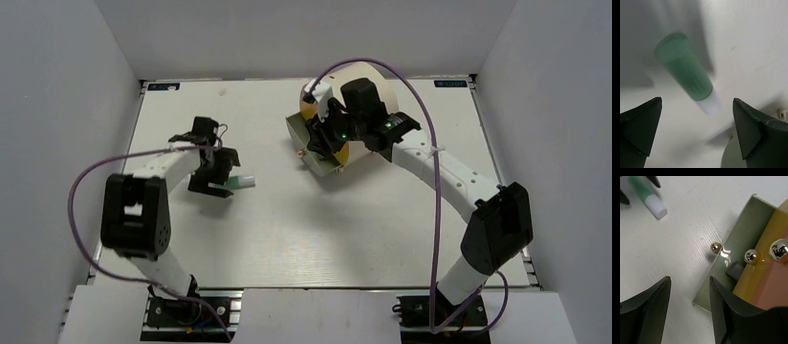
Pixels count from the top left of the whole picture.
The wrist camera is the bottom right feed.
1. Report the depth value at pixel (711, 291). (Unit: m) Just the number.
0.136
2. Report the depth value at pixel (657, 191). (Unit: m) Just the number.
0.365
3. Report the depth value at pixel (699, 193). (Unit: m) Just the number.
0.368
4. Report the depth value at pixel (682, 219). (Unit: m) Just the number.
0.360
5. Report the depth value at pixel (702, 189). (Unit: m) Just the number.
0.370
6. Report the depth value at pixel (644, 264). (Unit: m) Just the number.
0.346
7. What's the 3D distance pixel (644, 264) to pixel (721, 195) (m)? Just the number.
0.246
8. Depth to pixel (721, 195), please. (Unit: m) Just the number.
0.370
